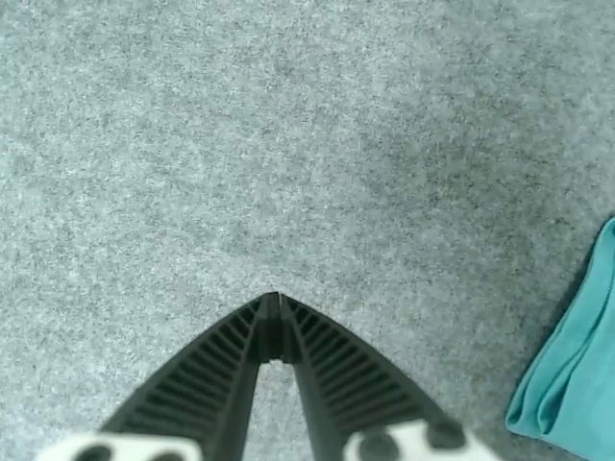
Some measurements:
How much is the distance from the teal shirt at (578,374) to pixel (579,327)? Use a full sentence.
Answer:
As the crow flies, the teal shirt at (578,374) to pixel (579,327) is 27 millimeters.
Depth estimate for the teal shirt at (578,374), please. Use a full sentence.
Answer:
The teal shirt at (578,374) sits 245 millimeters from the camera.
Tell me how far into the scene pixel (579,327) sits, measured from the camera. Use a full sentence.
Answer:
The z-distance from the camera to pixel (579,327) is 245 millimeters.
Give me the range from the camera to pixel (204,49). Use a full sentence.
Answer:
The z-distance from the camera to pixel (204,49) is 249 millimeters.
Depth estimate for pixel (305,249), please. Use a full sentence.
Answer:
Along the camera's viewing axis, pixel (305,249) is 249 millimeters out.
